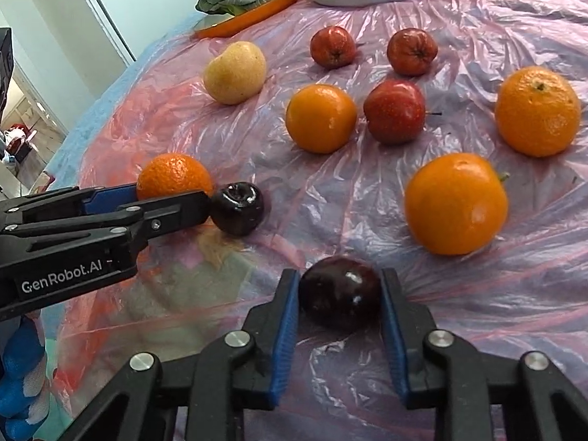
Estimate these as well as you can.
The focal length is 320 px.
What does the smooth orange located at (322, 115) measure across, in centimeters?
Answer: Best guess: 3.8 cm.
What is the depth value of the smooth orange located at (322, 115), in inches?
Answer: 6.4 in from the camera.
